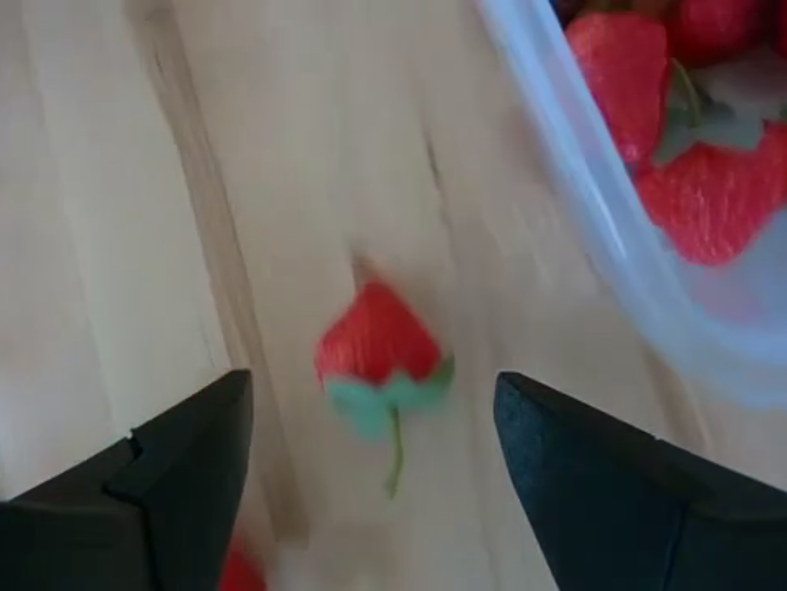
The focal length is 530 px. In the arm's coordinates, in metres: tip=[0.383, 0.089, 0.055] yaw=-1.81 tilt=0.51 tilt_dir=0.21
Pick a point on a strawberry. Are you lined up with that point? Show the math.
Strawberry: at (714, 196)
Going straight down, the gripper lands at: (391, 387)
Error right in the image ~ 0.075 m
Error up in the image ~ 0.043 m
Image right, in the arm's axes = (cos(yaw), sin(yaw)) = (cos(-1.81), sin(-1.81)) = (-0.237, -0.972)
Image up, in the arm's axes = (-sin(yaw), cos(yaw)) = (0.972, -0.237)
Move = error right * image right + error up * image up = 0.075 * (-0.237, -0.972) + 0.043 * (0.972, -0.237) = (0.024, -0.083) m
New position = tip + move = (0.383, 0.089) + (0.024, -0.083) = (0.407, 0.006) m
Length of the move = sqrt(0.024**2 + (-0.083)**2) = 0.086 m
Lined up (within 0.02 m)? 0.086 >= 0.02, so no
